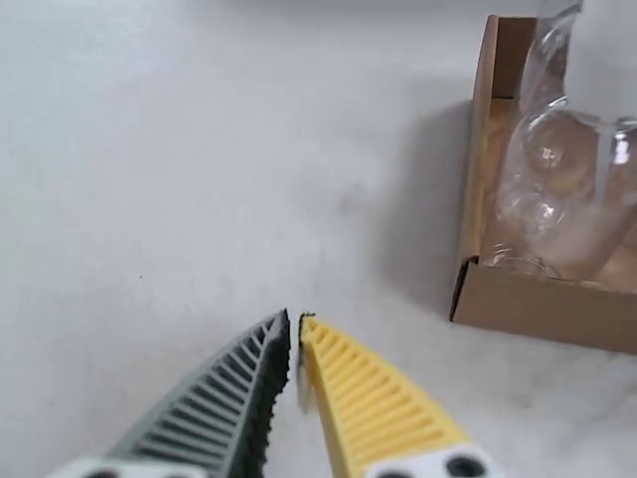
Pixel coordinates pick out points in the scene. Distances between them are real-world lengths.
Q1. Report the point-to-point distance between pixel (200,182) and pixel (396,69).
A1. About 146 mm, straight-line.

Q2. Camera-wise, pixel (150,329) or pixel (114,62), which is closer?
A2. Pixel (150,329), it seems.

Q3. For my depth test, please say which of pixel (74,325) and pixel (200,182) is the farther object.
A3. Pixel (200,182), by depth.

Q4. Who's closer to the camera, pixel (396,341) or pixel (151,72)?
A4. Pixel (396,341) is the nearer one.

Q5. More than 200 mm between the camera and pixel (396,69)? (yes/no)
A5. yes

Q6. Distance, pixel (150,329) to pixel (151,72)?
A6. Roughly 200 mm in a straight line.

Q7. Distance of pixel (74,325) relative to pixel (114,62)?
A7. Estimated: 212 mm.

